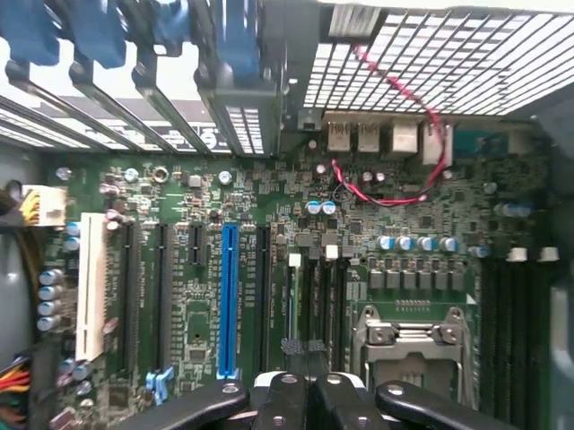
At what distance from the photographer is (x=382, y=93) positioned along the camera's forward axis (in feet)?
0.543

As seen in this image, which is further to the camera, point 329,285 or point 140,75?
point 329,285

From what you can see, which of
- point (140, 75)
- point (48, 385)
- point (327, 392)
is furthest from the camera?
point (48, 385)

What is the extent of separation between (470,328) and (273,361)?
12.8 centimetres

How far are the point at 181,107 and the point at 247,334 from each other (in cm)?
14.3

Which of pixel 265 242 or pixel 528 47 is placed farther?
pixel 265 242

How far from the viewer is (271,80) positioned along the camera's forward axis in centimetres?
11.5

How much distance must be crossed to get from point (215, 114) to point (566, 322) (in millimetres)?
245

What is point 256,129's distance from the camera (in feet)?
0.520

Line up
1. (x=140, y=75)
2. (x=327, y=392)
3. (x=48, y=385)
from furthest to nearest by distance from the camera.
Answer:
(x=48, y=385) > (x=140, y=75) > (x=327, y=392)

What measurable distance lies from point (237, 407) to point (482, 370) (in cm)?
20.2

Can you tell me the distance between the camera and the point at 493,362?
0.734ft

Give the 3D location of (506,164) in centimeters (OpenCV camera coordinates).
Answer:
(14.5, -3.6, 23.0)

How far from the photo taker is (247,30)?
0.331 ft

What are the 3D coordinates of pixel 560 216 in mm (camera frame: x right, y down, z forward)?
(174, -2, 222)

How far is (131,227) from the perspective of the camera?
0.210m

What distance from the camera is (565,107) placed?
0.163 m

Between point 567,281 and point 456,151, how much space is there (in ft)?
0.350

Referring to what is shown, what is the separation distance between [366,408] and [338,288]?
0.138 meters

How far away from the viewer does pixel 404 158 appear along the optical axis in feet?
0.710

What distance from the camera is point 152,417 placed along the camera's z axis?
0.076 metres

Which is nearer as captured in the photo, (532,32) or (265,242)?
(532,32)

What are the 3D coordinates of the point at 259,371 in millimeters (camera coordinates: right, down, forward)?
(-16, 93, 214)
